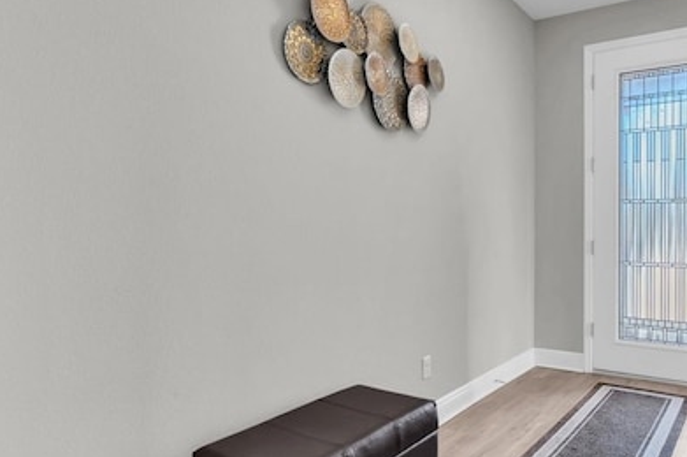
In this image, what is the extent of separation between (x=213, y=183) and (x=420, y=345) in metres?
1.52

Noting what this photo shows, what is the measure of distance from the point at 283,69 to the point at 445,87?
131cm

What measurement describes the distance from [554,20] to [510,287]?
210cm

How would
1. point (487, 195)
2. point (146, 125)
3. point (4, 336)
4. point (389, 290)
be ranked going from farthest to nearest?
point (487, 195) > point (389, 290) > point (146, 125) > point (4, 336)

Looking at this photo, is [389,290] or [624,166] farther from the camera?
[624,166]

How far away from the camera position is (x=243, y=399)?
1961 mm

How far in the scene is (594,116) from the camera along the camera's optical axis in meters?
3.99

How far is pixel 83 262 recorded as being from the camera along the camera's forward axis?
1.57 metres

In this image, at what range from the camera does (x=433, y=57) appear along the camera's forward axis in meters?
3.05

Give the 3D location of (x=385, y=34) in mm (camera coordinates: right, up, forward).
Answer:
(207, 906, 2639)

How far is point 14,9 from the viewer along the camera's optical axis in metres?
1.46

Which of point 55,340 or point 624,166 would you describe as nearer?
point 55,340

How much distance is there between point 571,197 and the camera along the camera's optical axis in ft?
13.4

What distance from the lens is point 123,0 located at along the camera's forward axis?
5.50 ft

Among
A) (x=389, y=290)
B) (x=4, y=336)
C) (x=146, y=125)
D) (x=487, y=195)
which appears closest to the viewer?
(x=4, y=336)

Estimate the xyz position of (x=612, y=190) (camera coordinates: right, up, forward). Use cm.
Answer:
(196, 28, 390)

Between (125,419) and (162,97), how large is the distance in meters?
0.95

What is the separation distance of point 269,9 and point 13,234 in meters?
1.18

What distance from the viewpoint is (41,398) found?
1475 mm

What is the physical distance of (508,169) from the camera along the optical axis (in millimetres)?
3870

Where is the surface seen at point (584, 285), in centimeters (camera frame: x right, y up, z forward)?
(181, -43, 400)

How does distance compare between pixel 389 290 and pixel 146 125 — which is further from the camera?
pixel 389 290

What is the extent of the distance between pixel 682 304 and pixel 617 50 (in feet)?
6.13
